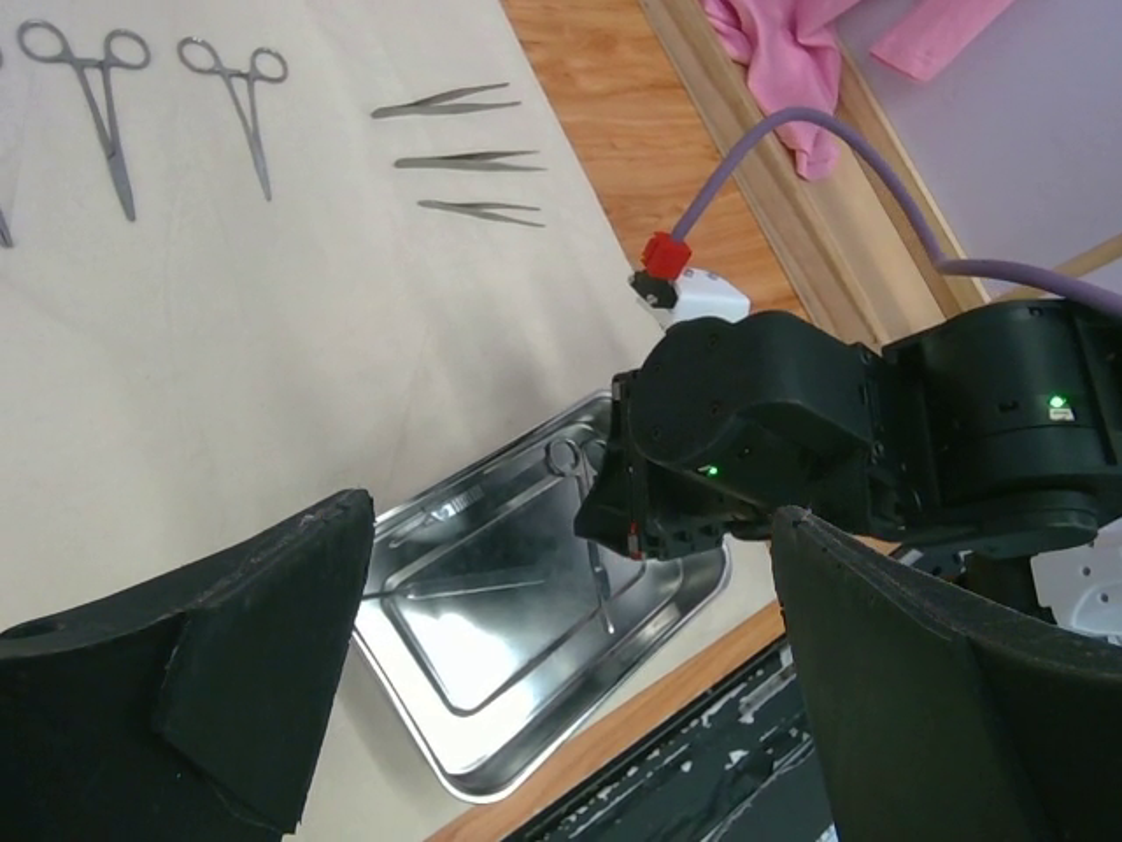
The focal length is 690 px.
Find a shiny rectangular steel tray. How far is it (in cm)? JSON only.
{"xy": [500, 623], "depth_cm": 42.5}
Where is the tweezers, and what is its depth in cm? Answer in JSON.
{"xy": [442, 104], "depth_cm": 54.3}
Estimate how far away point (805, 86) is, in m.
0.76
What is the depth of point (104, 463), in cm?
35.3
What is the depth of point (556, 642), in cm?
43.7
